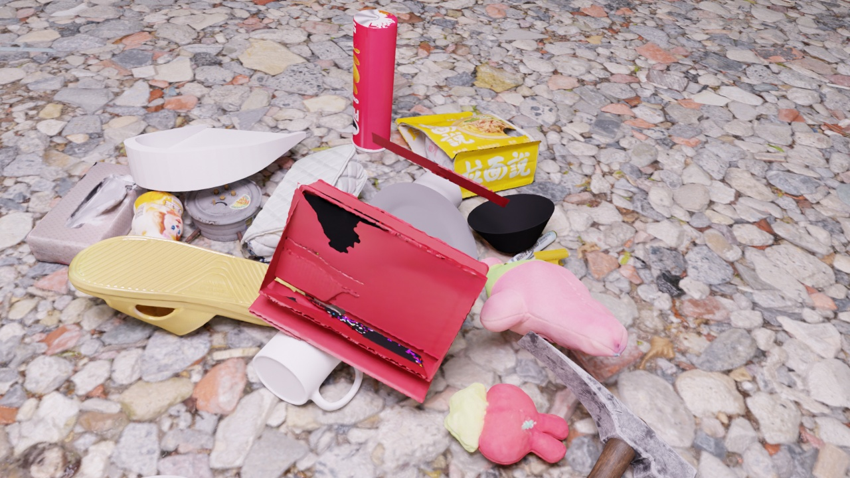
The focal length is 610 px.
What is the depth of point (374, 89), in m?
0.956
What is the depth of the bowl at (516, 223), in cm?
87.3
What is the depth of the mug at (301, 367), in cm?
68.2
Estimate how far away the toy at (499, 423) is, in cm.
65.2
